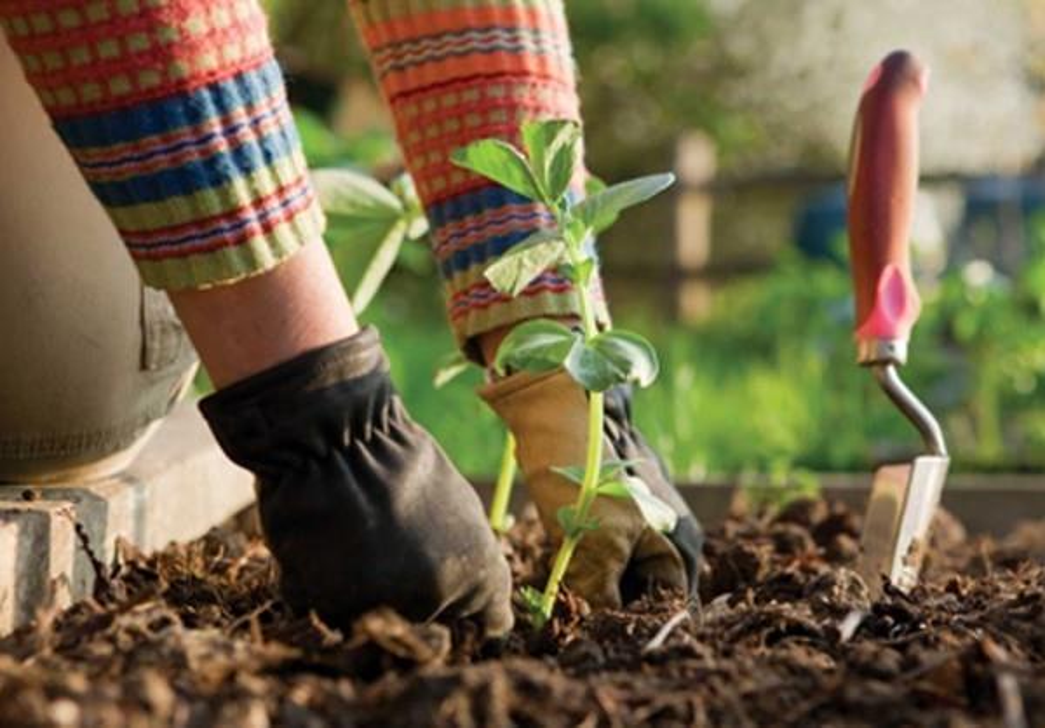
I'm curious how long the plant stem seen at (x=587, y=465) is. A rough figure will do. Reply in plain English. around 149 millimetres
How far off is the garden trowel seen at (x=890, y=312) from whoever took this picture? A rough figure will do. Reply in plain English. 1233 millimetres from the camera.
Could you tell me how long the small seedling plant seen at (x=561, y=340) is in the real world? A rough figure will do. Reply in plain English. 191 millimetres or so.
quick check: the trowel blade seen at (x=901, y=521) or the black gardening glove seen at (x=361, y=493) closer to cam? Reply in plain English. the black gardening glove
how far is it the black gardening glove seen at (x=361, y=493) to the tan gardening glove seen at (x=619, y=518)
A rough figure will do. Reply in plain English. I get 174 millimetres.
